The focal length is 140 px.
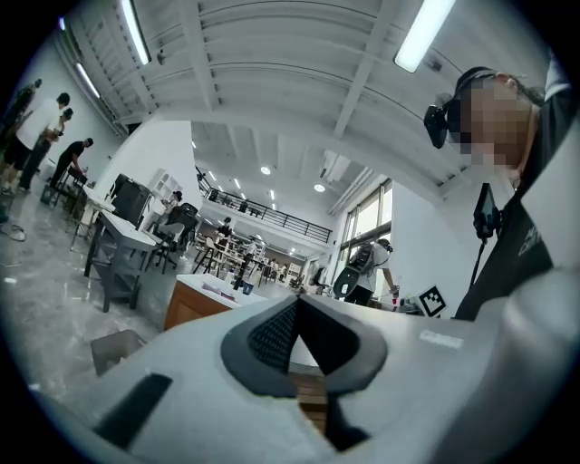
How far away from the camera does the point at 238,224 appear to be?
682.1cm

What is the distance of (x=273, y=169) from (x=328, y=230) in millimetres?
4407

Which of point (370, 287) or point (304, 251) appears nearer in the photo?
point (370, 287)

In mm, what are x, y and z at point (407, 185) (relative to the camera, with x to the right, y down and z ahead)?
(1616, -609, 1594)

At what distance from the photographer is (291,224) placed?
22.281ft

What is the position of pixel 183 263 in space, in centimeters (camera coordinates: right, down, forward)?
(-251.9, 80.9, 252.4)

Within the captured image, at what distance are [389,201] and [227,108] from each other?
4.580 m

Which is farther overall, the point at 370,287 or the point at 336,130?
the point at 370,287

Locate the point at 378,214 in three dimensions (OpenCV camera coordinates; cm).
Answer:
(260.0, -41.3, 387.3)

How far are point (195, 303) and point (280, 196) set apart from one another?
667.9 centimetres

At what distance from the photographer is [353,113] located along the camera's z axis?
1271mm

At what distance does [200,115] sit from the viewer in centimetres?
154.5

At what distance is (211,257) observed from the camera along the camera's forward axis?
235.5cm

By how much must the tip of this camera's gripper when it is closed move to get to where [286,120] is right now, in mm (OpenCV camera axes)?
(-115, -1421, 1375)

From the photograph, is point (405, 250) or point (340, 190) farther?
point (340, 190)

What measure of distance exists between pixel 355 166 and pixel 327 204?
2.616m

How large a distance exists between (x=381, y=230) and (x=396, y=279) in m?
1.685

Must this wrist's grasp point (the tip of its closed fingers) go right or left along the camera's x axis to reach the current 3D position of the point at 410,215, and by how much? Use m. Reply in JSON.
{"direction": "right", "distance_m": 2.354}

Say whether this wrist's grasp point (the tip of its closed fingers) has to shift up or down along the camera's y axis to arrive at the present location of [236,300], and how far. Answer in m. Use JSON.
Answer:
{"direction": "down", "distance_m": 0.479}

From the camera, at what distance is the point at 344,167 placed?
16.234 feet

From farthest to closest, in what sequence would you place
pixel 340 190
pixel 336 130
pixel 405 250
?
1. pixel 340 190
2. pixel 405 250
3. pixel 336 130

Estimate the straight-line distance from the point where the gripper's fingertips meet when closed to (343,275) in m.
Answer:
1.918

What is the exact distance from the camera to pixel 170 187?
10.535 feet

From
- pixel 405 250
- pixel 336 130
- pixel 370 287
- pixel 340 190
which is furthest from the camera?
pixel 340 190

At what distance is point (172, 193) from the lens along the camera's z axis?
332.9cm

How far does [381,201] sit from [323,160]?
107.72 inches

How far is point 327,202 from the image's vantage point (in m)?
7.108
